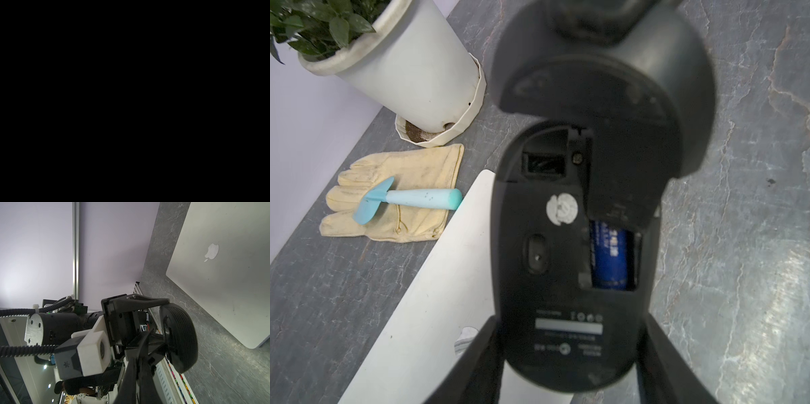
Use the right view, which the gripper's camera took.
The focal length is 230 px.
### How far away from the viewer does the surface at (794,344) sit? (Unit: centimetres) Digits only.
15

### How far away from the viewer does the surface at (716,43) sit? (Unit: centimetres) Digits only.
24

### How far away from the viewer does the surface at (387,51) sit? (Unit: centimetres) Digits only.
25

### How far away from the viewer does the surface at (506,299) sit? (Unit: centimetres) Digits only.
7

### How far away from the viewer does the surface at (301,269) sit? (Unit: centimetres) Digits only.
40

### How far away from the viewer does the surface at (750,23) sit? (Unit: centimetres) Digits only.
23

